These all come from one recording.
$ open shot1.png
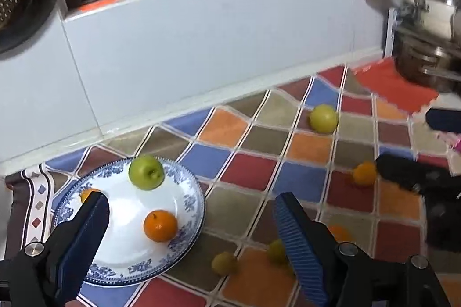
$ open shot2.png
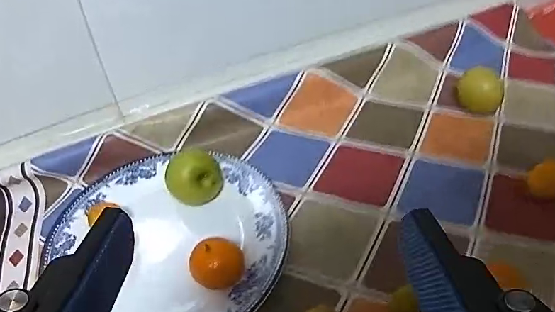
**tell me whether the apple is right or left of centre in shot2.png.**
left

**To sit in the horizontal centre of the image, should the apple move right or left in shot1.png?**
right

